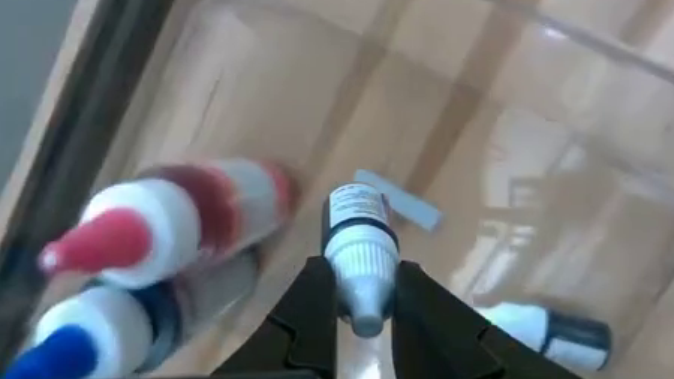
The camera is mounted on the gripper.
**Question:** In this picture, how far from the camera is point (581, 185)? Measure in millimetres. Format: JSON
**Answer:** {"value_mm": 193}

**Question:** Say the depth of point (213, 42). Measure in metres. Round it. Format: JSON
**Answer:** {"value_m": 0.22}

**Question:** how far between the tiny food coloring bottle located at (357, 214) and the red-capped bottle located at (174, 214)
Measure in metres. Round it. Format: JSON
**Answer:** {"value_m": 0.05}

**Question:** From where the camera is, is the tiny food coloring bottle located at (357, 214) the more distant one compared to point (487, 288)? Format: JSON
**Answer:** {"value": false}

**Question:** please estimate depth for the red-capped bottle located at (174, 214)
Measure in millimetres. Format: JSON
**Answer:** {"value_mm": 128}

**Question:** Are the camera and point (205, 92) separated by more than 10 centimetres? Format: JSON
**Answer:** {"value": true}

